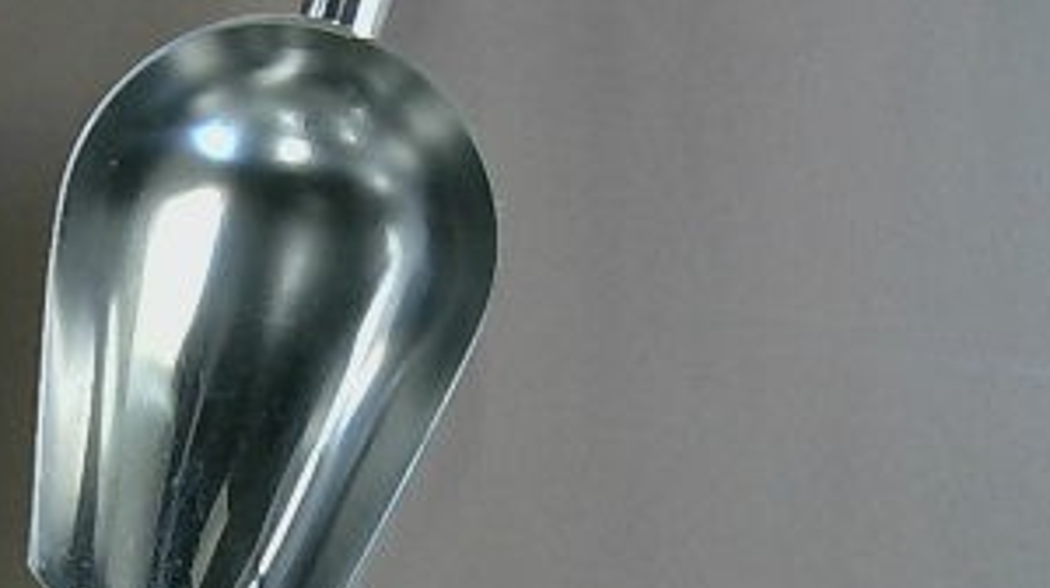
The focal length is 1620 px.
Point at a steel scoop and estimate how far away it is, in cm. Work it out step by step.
Position in the image: (271, 257)
Endpoints: (82, 134), (489, 179)
Size in pixels = √((489 - 82)² + (179 - 134)²) = 409 px
Real size ≈ 8.8 cm
Depth = focal length × real size / size in pixels = 1620 × 8.8 / 409 = 34.9 cm
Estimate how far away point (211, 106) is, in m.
0.356
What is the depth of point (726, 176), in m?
0.394
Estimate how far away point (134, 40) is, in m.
0.391
